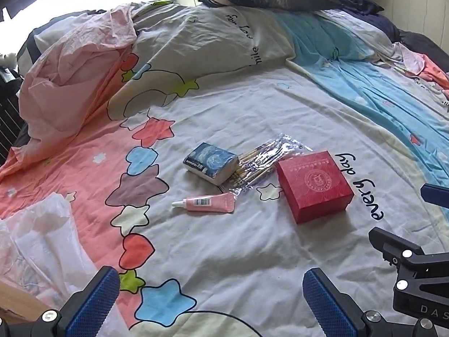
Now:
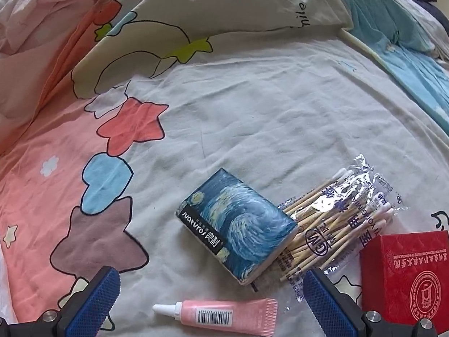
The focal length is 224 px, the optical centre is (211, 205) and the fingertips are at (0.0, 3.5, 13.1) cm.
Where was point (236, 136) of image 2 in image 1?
[212, 132]
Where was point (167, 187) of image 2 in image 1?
[177, 157]
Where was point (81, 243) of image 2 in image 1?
[128, 188]
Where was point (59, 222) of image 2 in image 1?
[113, 182]
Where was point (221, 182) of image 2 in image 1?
[203, 147]
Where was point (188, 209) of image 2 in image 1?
[189, 158]
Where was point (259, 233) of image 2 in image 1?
[219, 159]
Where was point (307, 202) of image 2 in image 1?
[248, 154]
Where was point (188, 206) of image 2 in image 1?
[188, 157]
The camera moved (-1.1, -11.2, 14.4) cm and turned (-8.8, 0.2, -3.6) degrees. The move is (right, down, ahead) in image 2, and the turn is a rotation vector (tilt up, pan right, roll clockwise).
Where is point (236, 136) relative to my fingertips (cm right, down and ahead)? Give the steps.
Same point in image 1: (212, 132)
Lens distortion: too large to triangulate
Estimated depth ≈ 18.1 cm
Right of the camera ≈ 2.1 cm
Down from the camera ≈ -5.8 cm
From the fingertips = (right, down, depth) - fingertips = (2.1, -5.8, 18.1) - (0.0, 3.5, 13.1) = (2.1, -9.3, 5.0) cm
Between the fingers? no
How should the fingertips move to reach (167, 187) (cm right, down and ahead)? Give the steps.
Same point in image 1: (177, 157)
Lens distortion: small
Corrected for the turn = (177, 157) rotated by (8.8, -0.2, 3.6) degrees = (179, 117)
Parallax in y = 117 - 187 = -70 px
Pixels from centre = 117 - 205 = -88 px
Depth = (focal length * move down - pixels from centre * move ahead) / parallax = (224 * (-11.2) - (-88) * 14.4) / (-70) = (-2508.8 - (-1267.2)) / (-70) = -1241.6 / (-70) = 17.7 cm
Right of the camera = (x - centre x) * depth / focal length = (167 - 211) * 17.7 / 224 = -3.5 cm
Down from the camera = (y - centre y) * depth / focal length = (187 - 205) * 17.7 / 224 = -1.4 cm
From the fingertips = (right, down, depth) - fingertips = (-3.5, -1.4, 17.7) - (0.0, 3.5, 13.1) = (-3.5, -4.9, 4.6) cm
Between the fingers? no
